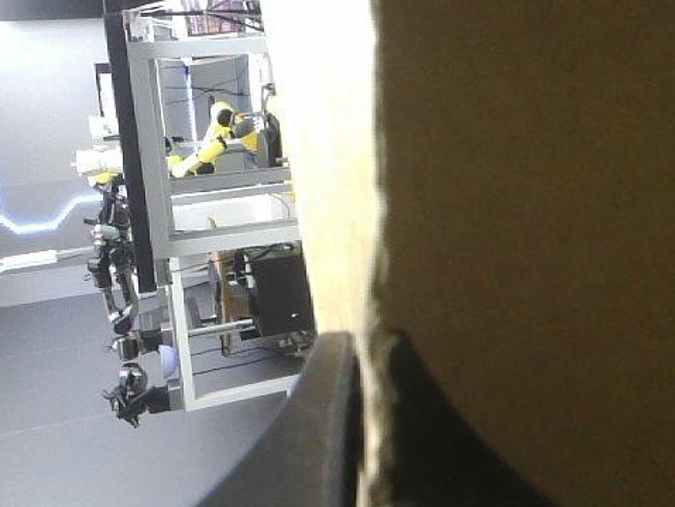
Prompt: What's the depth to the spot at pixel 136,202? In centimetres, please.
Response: ~200 cm

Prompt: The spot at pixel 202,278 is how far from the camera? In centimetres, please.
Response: ~504 cm

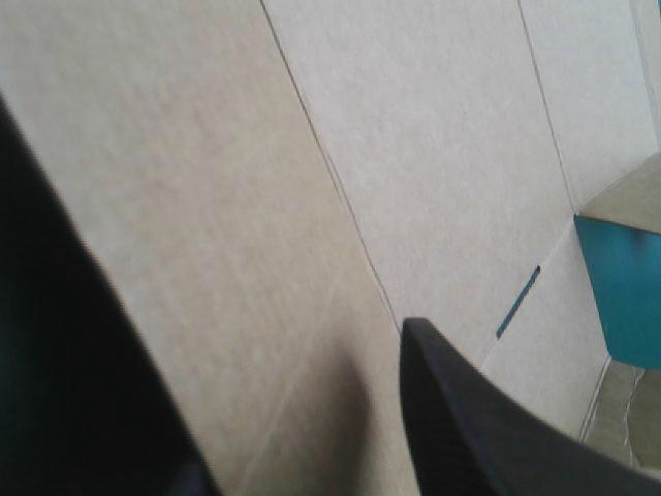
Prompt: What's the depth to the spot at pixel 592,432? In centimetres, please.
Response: ~27 cm

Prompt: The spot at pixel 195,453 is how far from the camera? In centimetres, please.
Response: ~7 cm

